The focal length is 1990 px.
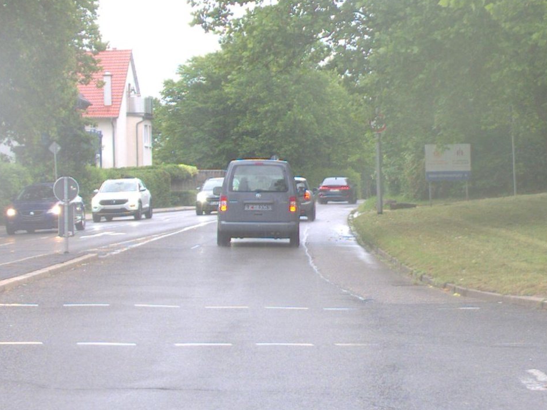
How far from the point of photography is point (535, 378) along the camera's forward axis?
1455 centimetres

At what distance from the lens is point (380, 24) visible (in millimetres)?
43583

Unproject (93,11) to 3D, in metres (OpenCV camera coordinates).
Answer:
(-4.92, -5.27, 54.56)

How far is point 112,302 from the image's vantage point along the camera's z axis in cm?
2204

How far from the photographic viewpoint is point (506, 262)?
94.0ft

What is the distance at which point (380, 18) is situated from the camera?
4574cm

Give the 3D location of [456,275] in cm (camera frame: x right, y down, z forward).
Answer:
(254, 97, 2761)

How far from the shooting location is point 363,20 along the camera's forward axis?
4325 cm

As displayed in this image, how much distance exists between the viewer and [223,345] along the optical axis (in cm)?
1711

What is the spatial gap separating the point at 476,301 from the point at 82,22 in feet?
107

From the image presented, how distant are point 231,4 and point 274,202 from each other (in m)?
8.03

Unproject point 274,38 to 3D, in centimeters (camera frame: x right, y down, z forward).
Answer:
(2, -364, 4381)

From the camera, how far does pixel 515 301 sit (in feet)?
77.2

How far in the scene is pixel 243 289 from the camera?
82.9 feet

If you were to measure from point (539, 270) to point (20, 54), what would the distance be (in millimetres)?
31701
